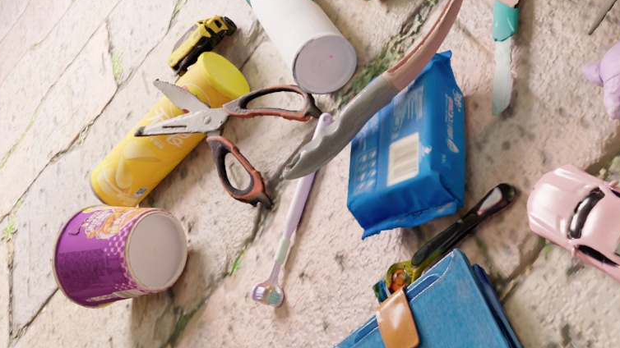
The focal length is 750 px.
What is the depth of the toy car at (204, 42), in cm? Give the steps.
Edge pixels: (169, 66), (228, 17)
Real size parallel to the image plane ≈ 9.4 cm
Size in pixels = √((228 - 169)² + (66 - 17)²) = 77 px
Distance from the camera = focal length × real size / size in pixels = 750 × 9.4 / 77 = 91.6 cm
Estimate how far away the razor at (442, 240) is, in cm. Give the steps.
Edge pixels: (375, 294), (516, 187)
Real size parallel to the image plane ≈ 13.3 cm
Size in pixels = √((516 - 375)² + (294 - 187)²) = 177 px
Distance from the camera = focal length × real size / size in pixels = 750 × 13.3 / 177 = 56.4 cm
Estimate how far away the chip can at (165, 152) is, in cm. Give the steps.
Edge pixels: (233, 64), (101, 202)
Real size parallel to the image plane ≈ 22.4 cm
Size in pixels = √((233 - 101)² + (202 - 64)²) = 191 px
Distance from the camera = focal length × real size / size in pixels = 750 × 22.4 / 191 = 88.0 cm
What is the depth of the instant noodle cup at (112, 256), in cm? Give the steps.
Edge pixels: (53, 256), (187, 256)
Real size parallel to the image plane ≈ 14.0 cm
Size in pixels = 187 - 53 = 134 px
Distance from the camera = focal length × real size / size in pixels = 750 × 14.0 / 134 = 78.4 cm
